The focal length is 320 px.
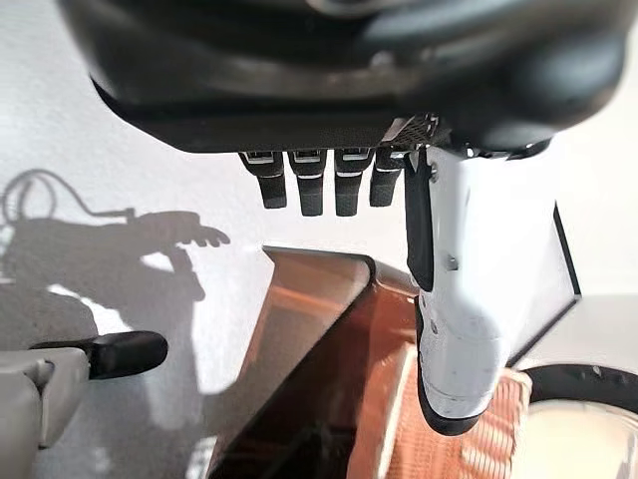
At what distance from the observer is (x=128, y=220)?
49.4 cm

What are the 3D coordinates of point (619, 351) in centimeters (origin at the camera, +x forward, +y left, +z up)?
(101.9, -92.4, -37.5)

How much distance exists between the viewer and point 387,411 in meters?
0.279

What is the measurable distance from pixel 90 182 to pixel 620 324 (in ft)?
5.448

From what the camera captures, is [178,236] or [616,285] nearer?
[178,236]

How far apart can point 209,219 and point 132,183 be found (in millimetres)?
129

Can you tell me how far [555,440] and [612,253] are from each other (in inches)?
53.40

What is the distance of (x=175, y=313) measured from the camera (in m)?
0.518

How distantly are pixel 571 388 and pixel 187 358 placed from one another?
600mm

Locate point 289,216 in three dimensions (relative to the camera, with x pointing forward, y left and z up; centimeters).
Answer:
(67.2, 8.5, 3.8)

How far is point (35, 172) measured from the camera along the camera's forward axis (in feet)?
1.443

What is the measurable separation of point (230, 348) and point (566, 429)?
51.4cm

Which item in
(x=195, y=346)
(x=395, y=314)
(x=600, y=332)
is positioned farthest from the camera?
(x=600, y=332)

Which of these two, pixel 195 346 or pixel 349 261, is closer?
pixel 349 261

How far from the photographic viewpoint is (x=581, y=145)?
4.496 ft

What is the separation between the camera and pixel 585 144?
1.358m

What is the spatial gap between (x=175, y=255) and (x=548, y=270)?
1484mm

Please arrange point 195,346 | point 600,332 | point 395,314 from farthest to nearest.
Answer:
1. point 600,332
2. point 195,346
3. point 395,314

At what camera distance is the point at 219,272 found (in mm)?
568

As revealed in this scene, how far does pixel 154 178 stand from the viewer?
1.710ft

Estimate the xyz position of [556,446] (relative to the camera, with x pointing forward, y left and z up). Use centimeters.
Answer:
(42.7, -30.3, -28.4)

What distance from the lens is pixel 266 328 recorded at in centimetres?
60.7

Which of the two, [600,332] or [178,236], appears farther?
[600,332]
